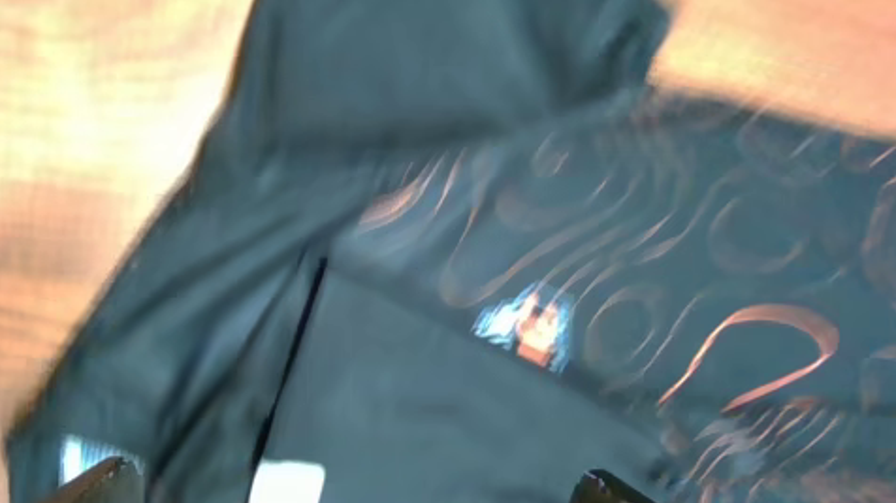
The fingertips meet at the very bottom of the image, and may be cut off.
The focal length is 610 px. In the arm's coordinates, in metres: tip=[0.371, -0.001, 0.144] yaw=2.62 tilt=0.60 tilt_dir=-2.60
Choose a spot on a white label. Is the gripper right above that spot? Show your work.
White label: at (288, 481)
Spot straight below the gripper: (234, 381)
Error right in the picture ≈ 0.023 m
Error up in the picture ≈ -0.040 m
Picture right, in the arm's axes = (cos(yaw), sin(yaw)) = (cos(2.62), sin(2.62)) = (-0.867, 0.498)
Picture up, in the arm's axes = (-sin(yaw), cos(yaw)) = (-0.498, -0.867)
Move = error right * picture right + error up * picture up = 0.023 * (-0.867, 0.498) + (-0.040) * (-0.498, -0.867) = (0.000, 0.046) m
Target = tip + move = (0.371, -0.001) + (0.000, 0.046) = (0.371, 0.045) m
Length of the move = sqrt(0.000^2 + 0.046^2) = 0.046 m
Lined up (within 0.02 m)? 0.046 >= 0.02, so no
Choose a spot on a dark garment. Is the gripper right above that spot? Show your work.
Dark garment: at (501, 274)
Spot straight below the gripper: (234, 381)
Error right in the picture ≈ 0.120 m
Error up in the picture ≈ 0.046 m
Picture right, in the arm's axes = (cos(yaw), sin(yaw)) = (cos(2.62), sin(2.62)) = (-0.867, 0.498)
Picture up, in the arm's axes = (-sin(yaw), cos(yaw)) = (-0.498, -0.867)
Move = error right * picture right + error up * picture up = 0.120 * (-0.867, 0.498) + 0.046 * (-0.498, -0.867) = (-0.127, 0.020) m
Target = tip + move = (0.371, -0.001) + (-0.127, 0.020) = (0.244, 0.019) m
Length of the move = sqrt((-0.127)^2 + 0.020^2) = 0.129 m
Lined up (within 0.02 m)? 0.129 >= 0.02, so no
